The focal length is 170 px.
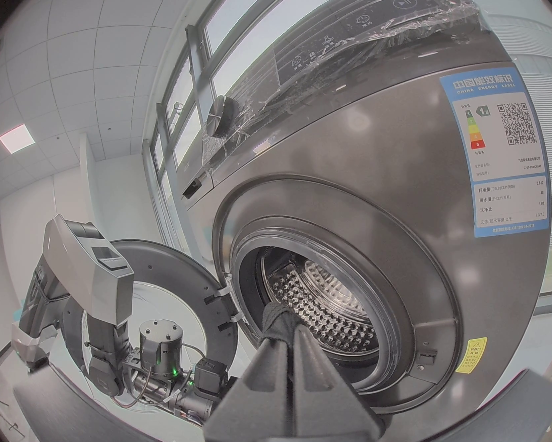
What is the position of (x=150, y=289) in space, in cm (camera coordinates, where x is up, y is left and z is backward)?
(-13.9, 26.9, -30.3)

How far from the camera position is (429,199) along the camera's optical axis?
0.309 ft

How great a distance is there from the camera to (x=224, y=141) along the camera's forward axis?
22.2 cm

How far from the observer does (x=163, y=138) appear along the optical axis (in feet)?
7.78

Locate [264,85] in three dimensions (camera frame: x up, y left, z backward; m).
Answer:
(0.145, 0.014, -0.159)

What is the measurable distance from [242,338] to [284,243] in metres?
0.40

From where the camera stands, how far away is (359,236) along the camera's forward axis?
147mm

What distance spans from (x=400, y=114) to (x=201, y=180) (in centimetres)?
31.6

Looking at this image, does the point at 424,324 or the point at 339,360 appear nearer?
the point at 424,324

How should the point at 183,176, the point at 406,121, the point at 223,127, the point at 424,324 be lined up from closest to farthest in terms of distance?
the point at 406,121
the point at 424,324
the point at 223,127
the point at 183,176

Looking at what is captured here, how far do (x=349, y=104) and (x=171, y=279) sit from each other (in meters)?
0.41

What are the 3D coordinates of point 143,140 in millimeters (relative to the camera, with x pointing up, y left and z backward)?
(1821, 2944, -3108)

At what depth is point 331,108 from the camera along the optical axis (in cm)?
12.3

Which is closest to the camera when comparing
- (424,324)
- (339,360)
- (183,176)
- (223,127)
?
(424,324)

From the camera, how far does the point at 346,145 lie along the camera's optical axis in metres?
0.13

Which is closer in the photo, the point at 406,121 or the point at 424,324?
the point at 406,121

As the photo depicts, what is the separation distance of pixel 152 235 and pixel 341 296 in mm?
3811

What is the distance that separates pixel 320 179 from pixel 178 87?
2827 millimetres

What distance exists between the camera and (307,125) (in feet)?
0.47

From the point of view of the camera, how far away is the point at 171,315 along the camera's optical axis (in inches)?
12.10

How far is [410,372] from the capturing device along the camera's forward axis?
0.406 feet

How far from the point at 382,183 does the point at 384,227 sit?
0.04 meters

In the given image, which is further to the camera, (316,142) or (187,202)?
(187,202)
